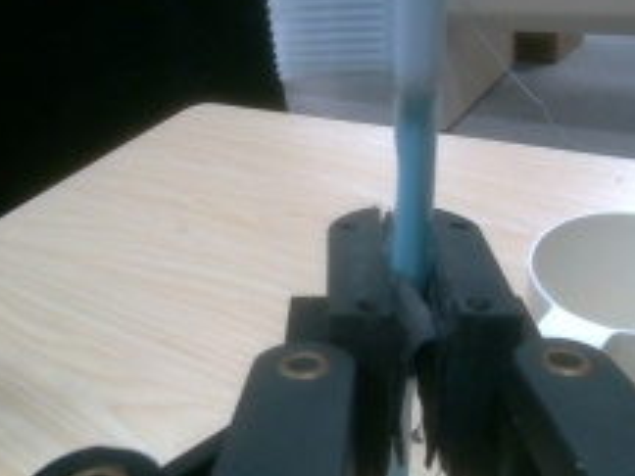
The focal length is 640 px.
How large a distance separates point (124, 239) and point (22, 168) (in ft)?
2.349

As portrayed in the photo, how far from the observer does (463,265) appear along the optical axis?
0.088 metres

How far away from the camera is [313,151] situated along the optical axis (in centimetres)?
58.2

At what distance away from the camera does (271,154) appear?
1.932 feet

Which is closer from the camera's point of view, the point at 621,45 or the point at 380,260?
the point at 380,260

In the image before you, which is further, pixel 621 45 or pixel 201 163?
pixel 621 45

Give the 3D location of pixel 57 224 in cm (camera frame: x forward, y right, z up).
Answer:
(55.3, -22.1, 1.2)

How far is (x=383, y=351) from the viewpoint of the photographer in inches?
3.07

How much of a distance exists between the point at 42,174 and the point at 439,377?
1198 millimetres

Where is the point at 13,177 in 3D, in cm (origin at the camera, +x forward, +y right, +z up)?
(111.0, -52.1, 10.4)

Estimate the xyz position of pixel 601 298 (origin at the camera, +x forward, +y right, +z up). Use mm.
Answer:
(283, 127, -27)

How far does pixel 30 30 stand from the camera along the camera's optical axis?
1.080m

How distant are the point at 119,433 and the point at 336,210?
0.225 meters

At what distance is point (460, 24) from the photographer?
1.904 metres

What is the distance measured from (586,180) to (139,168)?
15.68 inches

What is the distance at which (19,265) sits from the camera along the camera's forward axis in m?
0.508

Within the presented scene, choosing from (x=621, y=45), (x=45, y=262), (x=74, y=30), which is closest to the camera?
(x=45, y=262)

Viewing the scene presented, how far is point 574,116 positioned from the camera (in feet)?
6.357

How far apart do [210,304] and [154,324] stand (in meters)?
0.038

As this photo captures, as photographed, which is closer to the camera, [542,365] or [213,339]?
[542,365]

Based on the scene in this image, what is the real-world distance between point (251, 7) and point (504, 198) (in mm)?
1190

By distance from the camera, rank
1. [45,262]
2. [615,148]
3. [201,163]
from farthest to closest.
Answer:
1. [615,148]
2. [201,163]
3. [45,262]

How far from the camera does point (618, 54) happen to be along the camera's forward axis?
2235 mm
